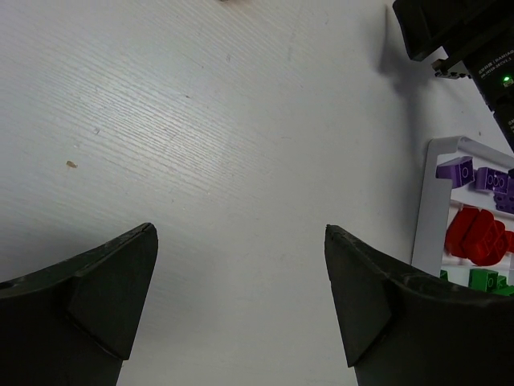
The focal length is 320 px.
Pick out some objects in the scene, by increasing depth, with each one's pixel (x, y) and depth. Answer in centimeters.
1. white plastic tray: [439, 203], 38.2 cm
2. red plastic block: [479, 240], 39.4 cm
3. purple toy block: [460, 170], 40.5 cm
4. red plastic block: [463, 221], 42.0 cm
5. red plastic block: [501, 245], 42.5 cm
6. purple toy block: [485, 176], 43.2 cm
7. green toy block: [483, 280], 45.2 cm
8. purple toy block: [500, 181], 45.7 cm
9. purple toy block: [502, 199], 48.1 cm
10. purple toy block: [507, 208], 48.1 cm
11. green toy block: [502, 283], 49.5 cm

